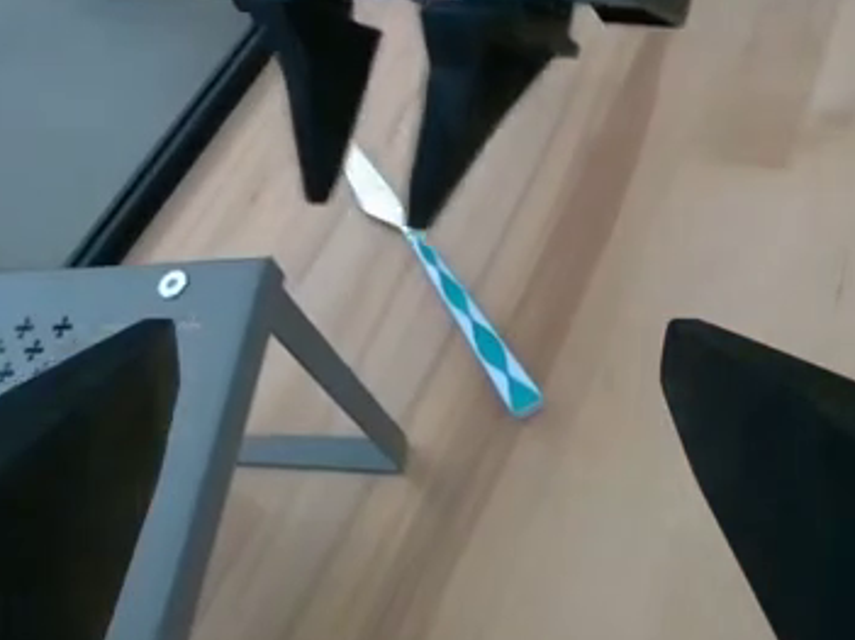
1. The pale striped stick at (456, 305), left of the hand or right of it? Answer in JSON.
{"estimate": "right"}
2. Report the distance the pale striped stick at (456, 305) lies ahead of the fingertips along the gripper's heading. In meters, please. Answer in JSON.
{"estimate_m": 0.245}
